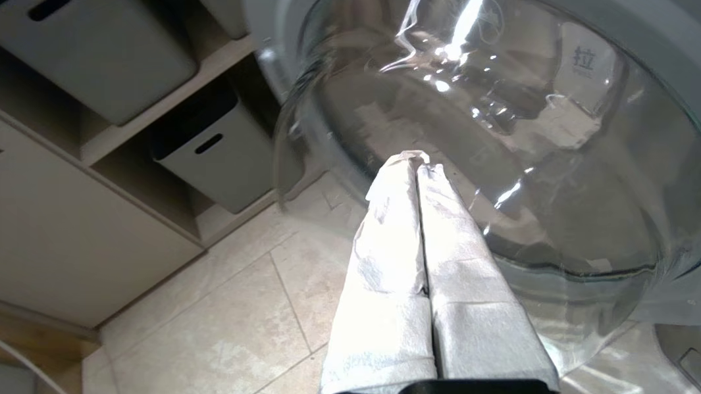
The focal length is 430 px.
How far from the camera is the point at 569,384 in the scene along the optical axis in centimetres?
72.2

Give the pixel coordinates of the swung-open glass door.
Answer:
(499, 123)

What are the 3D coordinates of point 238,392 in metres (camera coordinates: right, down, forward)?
(-0.262, 0.458, 1.012)

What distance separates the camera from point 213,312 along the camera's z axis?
1165 mm

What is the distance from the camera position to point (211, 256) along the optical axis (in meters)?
1.267

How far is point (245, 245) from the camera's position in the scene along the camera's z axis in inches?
48.87

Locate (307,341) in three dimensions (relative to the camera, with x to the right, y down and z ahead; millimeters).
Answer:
(-99, 337, 1001)

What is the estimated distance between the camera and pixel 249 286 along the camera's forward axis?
115.9 centimetres

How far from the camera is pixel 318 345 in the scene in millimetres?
980

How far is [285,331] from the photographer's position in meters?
1.041

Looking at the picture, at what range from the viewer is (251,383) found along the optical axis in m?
1.011
